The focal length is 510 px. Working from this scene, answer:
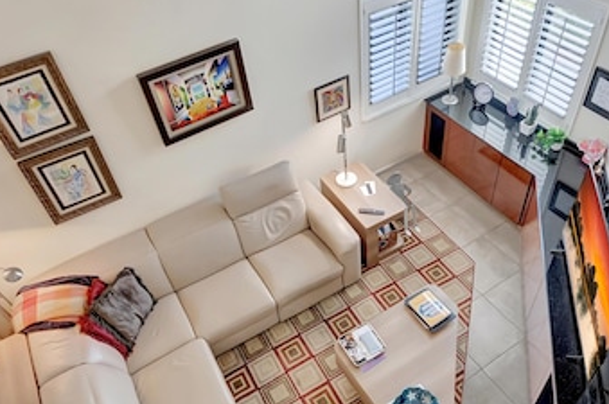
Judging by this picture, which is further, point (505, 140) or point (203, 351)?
point (505, 140)

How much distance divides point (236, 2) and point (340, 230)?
1952 millimetres

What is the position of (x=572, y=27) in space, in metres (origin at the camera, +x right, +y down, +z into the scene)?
(2.20, -1.43, 4.09)

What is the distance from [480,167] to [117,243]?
341 centimetres

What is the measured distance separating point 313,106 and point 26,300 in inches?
104

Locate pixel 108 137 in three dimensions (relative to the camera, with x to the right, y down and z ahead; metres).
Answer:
(-1.36, -0.45, 3.67)

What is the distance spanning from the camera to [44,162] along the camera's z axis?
348cm

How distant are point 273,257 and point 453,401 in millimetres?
1810

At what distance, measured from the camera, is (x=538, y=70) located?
180 inches

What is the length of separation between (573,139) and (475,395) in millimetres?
2492

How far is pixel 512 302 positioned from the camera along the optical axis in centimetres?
436

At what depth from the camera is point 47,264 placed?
3973 millimetres

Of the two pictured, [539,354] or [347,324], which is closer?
[539,354]

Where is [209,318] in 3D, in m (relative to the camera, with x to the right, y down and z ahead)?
(-0.73, 0.91, 4.04)

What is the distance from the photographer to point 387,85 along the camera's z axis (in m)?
4.89

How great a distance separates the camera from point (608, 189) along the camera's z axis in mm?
3952

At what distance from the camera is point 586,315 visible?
10.4 feet

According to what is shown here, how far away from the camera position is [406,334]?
3.73 m

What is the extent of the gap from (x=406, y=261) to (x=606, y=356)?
212cm

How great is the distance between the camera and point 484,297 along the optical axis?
4427 millimetres
